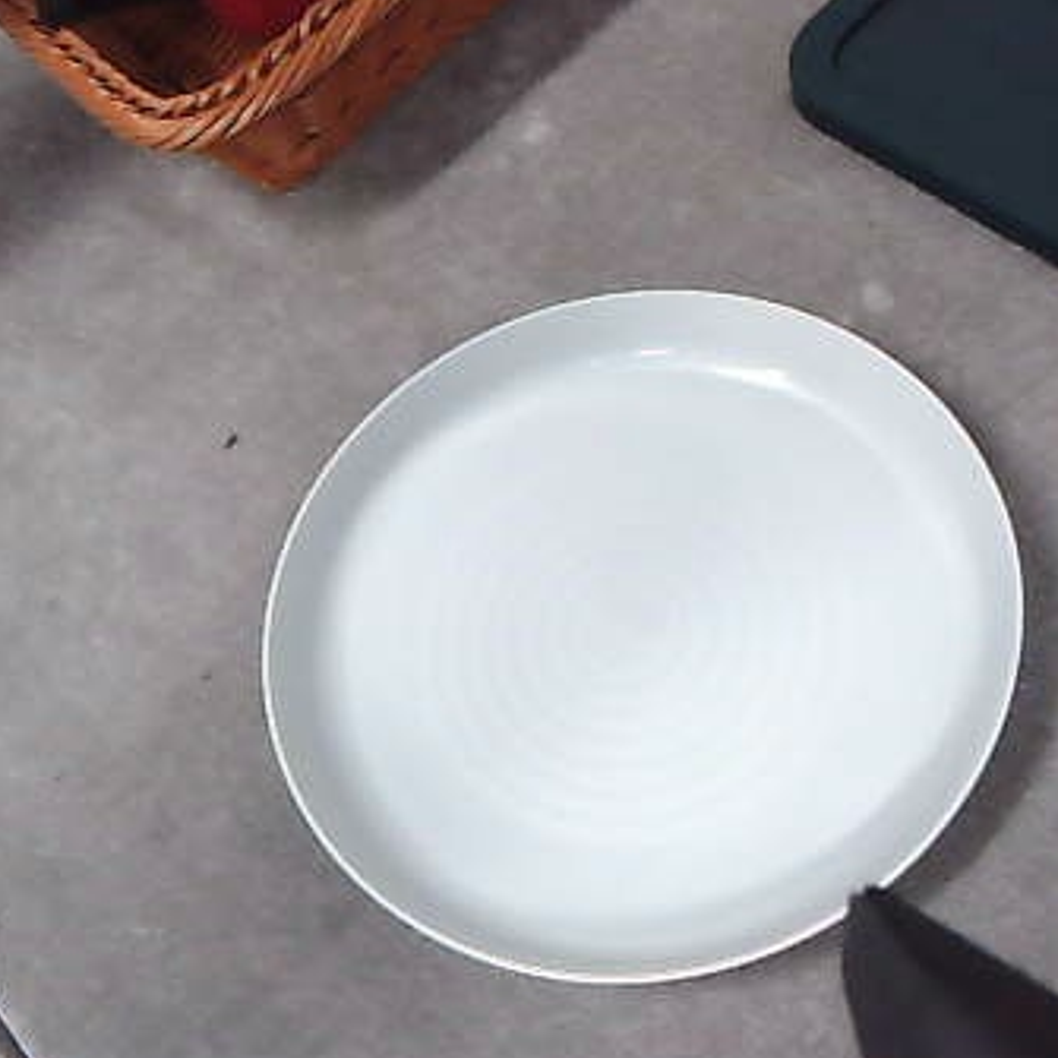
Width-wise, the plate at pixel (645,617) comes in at 18.4 cm.
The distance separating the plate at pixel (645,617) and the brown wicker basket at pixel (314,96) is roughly 19.2 cm.
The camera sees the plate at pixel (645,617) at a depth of 36.1 cm.
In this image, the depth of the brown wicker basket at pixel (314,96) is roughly 42.9 cm.
